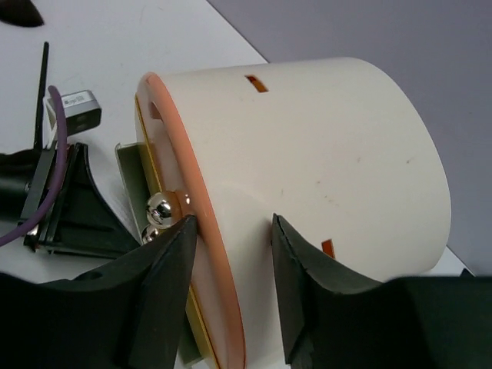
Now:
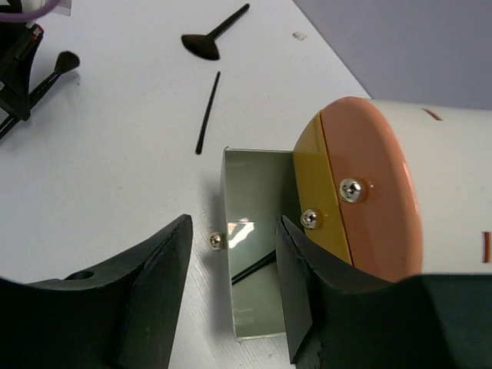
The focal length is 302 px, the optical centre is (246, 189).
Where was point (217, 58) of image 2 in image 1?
[40, 23]
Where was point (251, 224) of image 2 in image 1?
hidden
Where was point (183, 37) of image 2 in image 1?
out of view
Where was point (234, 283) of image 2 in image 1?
hidden
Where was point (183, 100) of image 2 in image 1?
[1, 90]
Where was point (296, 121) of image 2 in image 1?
hidden
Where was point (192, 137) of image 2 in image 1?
[25, 139]
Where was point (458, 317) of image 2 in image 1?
on the gripper
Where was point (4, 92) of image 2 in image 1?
out of view
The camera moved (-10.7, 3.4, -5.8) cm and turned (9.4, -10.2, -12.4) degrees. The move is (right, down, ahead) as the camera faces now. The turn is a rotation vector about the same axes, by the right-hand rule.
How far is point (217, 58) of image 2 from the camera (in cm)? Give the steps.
In image 1: (40, 23)
Lens distortion: small
Without the rotation = (40, 23) rotated by (-9.4, 10.2, 12.4) degrees = (150, 65)
Shift in x = 150 - 217 = -67 px
Pixels from centre = 150 - 246 = -96 px
Depth = (focal length × move right - pixels from centre × move ahead) / shift = (302 × (-10.7) - (-96) × (-5.8)) / (-67) = (-3231.4 - 556.8) / (-67) = -3788.2 / (-67) = 56.5 cm
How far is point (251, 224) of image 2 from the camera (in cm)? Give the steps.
In image 1: hidden, so can't triangulate
Depth ≈ 42.5 cm
